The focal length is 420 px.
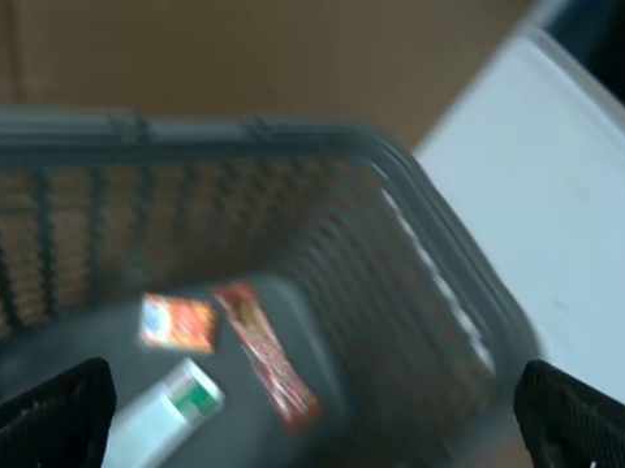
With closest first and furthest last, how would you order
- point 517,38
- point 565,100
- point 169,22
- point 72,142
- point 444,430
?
point 72,142, point 444,430, point 169,22, point 565,100, point 517,38

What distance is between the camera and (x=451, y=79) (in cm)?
63.5

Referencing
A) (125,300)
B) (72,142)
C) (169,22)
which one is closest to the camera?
(72,142)

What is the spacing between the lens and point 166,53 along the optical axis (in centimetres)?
42.3

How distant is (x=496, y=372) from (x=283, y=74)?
1.252 feet

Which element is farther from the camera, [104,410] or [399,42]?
[399,42]

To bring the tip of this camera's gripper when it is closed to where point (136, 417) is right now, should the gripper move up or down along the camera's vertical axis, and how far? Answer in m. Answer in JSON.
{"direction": "down", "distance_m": 0.140}

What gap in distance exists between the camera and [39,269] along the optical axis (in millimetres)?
361

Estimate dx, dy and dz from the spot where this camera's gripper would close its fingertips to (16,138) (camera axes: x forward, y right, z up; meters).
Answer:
(0.165, -0.184, 0.093)

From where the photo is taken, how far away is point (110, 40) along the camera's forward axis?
39.5cm

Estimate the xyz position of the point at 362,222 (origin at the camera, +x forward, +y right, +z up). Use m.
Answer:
(0.473, 0.056, 0.012)

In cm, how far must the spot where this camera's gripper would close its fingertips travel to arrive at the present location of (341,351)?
44.3

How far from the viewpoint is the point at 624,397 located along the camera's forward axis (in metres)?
0.53

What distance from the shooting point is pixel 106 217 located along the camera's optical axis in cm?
35.0

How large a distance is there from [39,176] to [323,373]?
375 mm

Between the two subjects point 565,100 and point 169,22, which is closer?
point 169,22

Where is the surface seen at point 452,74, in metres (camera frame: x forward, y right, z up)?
(0.627, 0.208, 0.237)

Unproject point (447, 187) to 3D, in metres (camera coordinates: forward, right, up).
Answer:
(0.737, 0.234, 0.080)

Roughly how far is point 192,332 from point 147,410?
89 mm

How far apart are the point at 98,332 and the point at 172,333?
2.97 inches

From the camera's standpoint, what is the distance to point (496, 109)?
2.142ft

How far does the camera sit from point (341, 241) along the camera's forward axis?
0.50 meters

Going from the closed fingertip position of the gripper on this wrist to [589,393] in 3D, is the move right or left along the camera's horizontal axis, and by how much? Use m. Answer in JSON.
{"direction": "right", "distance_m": 0.051}

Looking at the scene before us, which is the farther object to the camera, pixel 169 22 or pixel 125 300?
pixel 125 300

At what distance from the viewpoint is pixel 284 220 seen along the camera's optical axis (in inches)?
19.26

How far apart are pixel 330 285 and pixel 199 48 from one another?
0.30m

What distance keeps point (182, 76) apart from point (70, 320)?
0.28 meters
